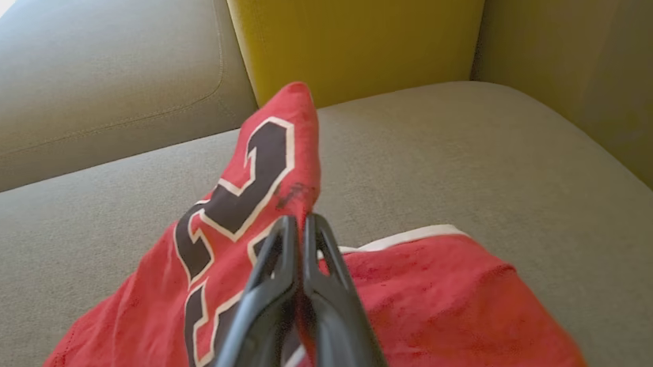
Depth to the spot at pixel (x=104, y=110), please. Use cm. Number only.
53.3
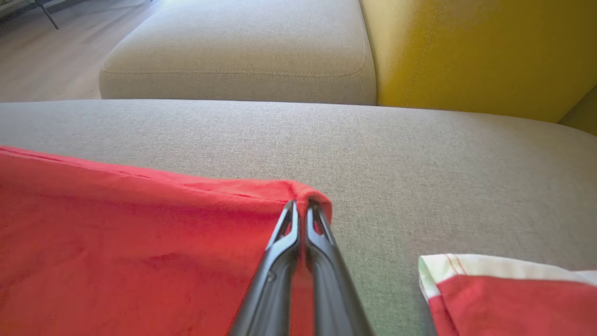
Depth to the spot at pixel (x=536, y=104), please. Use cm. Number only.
35.3
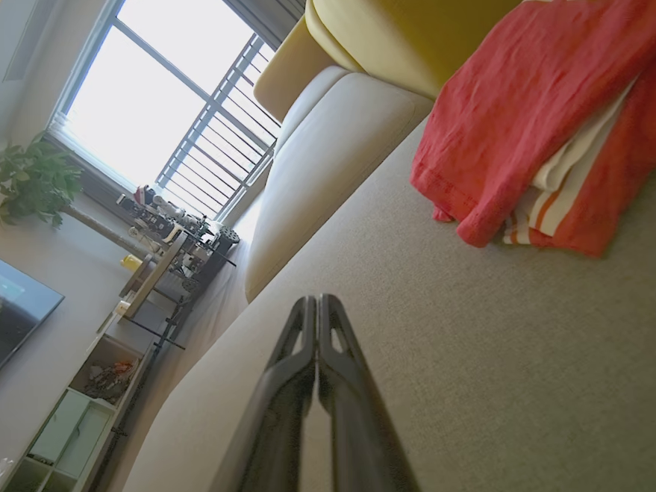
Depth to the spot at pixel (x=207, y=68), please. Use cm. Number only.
375.9
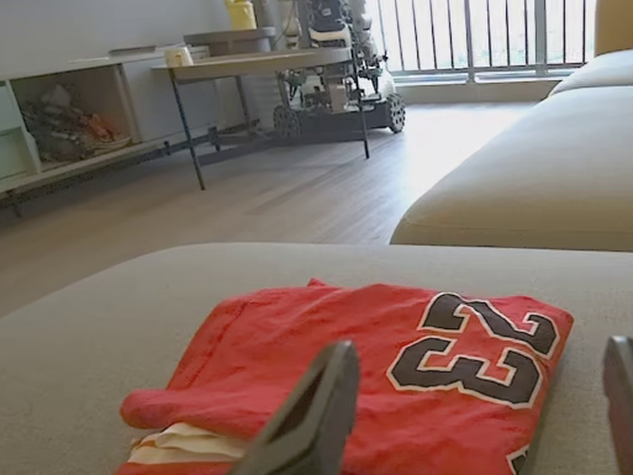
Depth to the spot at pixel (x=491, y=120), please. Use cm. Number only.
334.0
